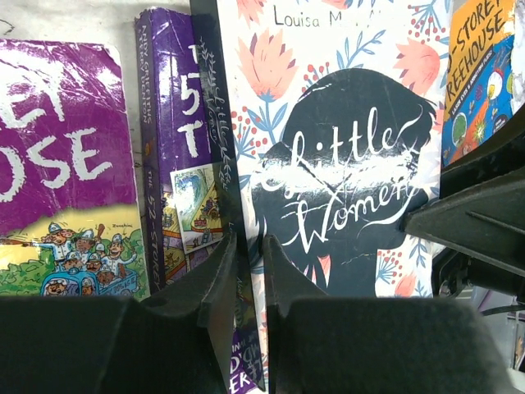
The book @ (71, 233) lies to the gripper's left.
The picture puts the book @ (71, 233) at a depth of 4 inches.
